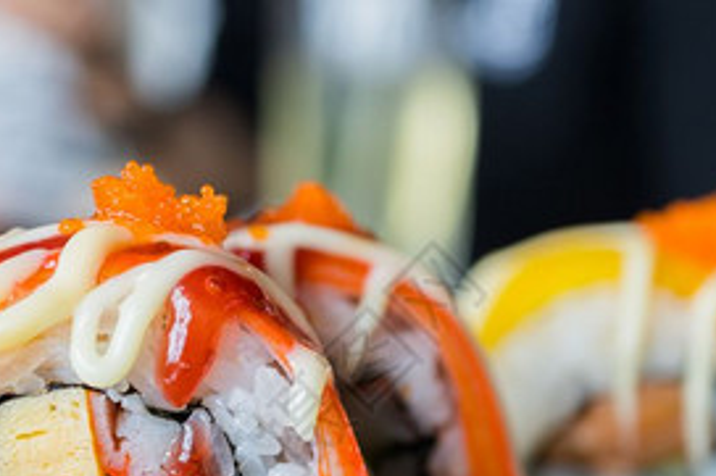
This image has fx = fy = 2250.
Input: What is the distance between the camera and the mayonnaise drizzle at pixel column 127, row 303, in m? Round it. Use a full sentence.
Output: Seen from the camera, the mayonnaise drizzle at pixel column 127, row 303 lies at a depth of 0.19 m.
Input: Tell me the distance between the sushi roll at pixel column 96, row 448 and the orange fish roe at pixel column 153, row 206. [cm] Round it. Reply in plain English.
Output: Straight-line distance, the sushi roll at pixel column 96, row 448 to the orange fish roe at pixel column 153, row 206: 2 cm.
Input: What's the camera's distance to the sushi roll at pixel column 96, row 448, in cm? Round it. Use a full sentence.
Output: In camera coordinates, the sushi roll at pixel column 96, row 448 has a depth of 19 cm.
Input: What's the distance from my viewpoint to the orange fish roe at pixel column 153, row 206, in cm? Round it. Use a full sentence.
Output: From where the picture was taken, the orange fish roe at pixel column 153, row 206 is about 20 cm away.
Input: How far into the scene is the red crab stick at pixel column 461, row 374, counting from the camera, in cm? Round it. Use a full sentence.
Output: The distance from the camera to the red crab stick at pixel column 461, row 374 is 24 cm.
